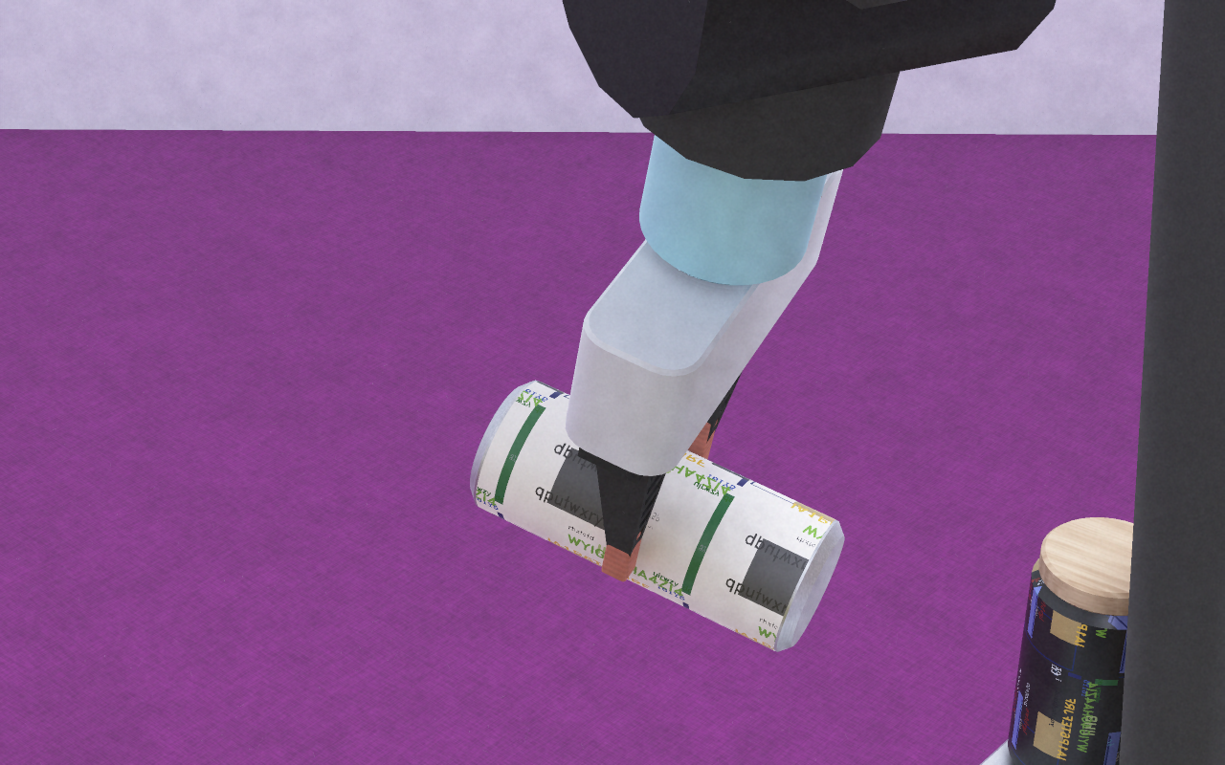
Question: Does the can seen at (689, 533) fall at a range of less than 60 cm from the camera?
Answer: no

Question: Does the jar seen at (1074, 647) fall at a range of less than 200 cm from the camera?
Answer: yes

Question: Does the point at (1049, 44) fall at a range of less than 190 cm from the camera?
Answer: no

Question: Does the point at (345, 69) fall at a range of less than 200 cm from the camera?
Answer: no

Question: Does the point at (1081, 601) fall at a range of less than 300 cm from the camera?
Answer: yes

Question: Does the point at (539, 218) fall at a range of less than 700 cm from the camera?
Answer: yes

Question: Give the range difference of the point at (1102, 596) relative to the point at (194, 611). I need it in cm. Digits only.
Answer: -137

